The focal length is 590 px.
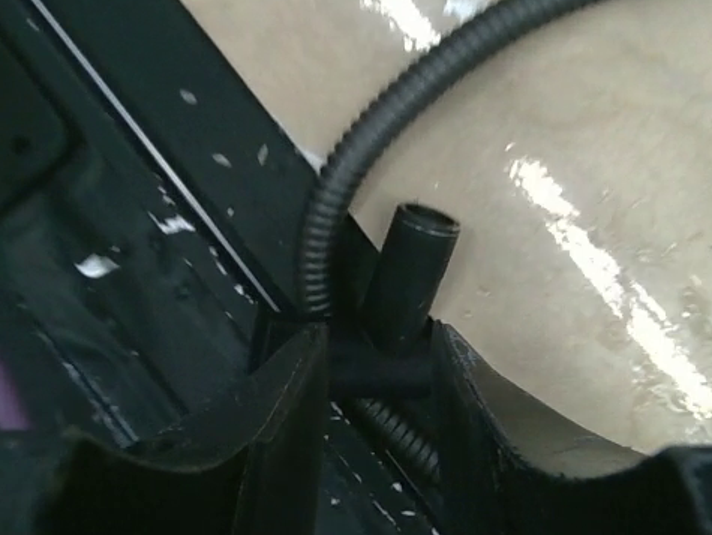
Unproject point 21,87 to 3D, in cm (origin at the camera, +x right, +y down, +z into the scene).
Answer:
(-10.5, -5.7, 18.9)

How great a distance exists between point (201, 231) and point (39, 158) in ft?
0.184

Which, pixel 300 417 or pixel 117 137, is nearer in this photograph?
pixel 300 417

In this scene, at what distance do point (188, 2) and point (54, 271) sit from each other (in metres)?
0.096

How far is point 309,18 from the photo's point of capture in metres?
0.184

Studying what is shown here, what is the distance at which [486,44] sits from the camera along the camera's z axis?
16.8 cm

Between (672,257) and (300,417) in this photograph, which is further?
(672,257)

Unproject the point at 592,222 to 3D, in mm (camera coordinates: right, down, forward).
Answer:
(73, -14, 178)

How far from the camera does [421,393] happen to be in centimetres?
18.0

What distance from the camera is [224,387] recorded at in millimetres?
190

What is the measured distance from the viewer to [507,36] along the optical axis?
168 mm

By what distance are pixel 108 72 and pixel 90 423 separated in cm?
11.3

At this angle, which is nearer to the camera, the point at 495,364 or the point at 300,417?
the point at 300,417

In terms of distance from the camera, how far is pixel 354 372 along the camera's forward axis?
17.8 cm

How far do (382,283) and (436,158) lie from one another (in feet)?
0.144

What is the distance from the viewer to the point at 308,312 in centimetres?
18.4

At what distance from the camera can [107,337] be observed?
0.632 ft

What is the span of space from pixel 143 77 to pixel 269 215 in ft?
0.199

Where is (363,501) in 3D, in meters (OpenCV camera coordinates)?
(0.003, 0.074, 0.188)

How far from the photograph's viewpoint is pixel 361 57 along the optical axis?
18.3cm

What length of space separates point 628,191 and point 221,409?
0.467 ft
